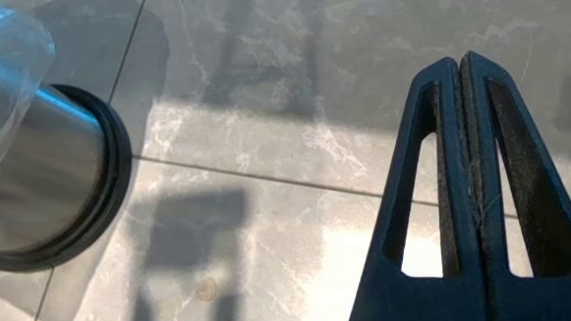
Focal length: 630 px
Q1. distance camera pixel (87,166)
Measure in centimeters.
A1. roughly 76.1 centimeters

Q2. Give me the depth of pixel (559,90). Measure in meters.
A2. roughly 0.681 meters

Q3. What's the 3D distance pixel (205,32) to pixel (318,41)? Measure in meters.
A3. roughly 0.147 meters

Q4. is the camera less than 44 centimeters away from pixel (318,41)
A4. nope

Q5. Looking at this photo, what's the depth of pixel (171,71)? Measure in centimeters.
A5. roughly 82.4 centimeters

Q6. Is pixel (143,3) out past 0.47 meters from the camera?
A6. yep

